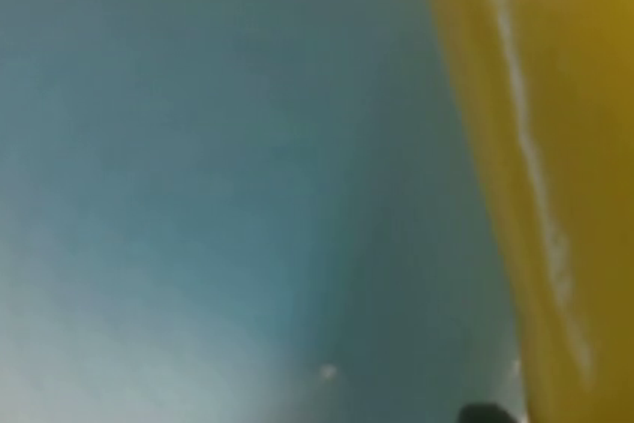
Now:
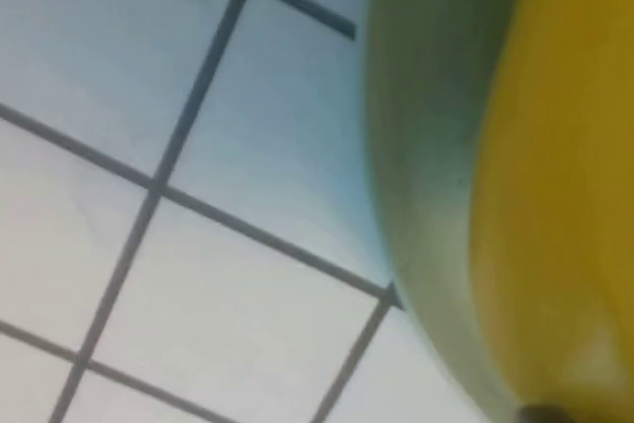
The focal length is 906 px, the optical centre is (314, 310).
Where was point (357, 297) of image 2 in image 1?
out of view
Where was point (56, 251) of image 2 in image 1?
out of view
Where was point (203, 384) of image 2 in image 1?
out of view
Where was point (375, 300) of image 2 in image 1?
out of view
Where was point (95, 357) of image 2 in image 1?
out of view
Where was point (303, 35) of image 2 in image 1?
out of view
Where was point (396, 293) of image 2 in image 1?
out of view
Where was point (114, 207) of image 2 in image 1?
out of view
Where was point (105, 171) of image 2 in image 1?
out of view
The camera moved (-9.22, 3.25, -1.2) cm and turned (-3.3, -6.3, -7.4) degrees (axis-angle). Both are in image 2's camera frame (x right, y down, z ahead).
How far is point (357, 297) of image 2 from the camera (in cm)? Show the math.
Same point in image 1: out of view, so can't triangulate
Depth ≈ 18.3 cm
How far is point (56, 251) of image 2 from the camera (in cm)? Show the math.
Same point in image 1: out of view, so can't triangulate
Depth ≈ 17.9 cm
